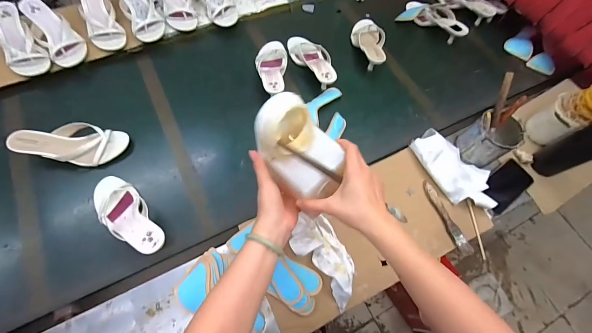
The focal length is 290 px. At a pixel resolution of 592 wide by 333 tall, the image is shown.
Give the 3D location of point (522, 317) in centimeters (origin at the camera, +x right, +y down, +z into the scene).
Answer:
(101.4, 67.5, 127.8)

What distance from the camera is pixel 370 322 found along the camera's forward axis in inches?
49.38

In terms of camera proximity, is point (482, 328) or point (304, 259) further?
point (304, 259)

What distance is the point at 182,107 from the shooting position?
0.794 m

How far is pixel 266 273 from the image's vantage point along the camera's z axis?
389 mm

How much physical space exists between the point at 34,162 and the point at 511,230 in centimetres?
192.4

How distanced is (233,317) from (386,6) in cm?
108.5

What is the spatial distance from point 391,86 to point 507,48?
1.545 feet

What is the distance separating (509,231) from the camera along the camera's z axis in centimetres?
145.8

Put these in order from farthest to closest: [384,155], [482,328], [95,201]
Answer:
[384,155]
[95,201]
[482,328]

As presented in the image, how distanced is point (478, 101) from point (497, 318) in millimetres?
728

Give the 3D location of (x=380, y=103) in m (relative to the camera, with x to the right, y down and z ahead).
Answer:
(0.243, -0.179, 0.817)

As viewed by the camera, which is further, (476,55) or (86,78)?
(476,55)

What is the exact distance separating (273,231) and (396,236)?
0.543ft

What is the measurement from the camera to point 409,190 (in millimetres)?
686

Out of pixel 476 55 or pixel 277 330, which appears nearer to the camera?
pixel 277 330

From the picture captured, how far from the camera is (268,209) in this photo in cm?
41.3

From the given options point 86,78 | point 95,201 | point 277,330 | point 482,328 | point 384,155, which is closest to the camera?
point 482,328

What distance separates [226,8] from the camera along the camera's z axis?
2.880 ft

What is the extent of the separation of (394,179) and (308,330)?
39.4cm

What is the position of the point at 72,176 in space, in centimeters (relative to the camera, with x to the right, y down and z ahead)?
(-52.1, 2.4, 66.5)

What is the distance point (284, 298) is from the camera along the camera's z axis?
538 millimetres

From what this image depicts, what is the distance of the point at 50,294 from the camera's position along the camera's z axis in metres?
0.548
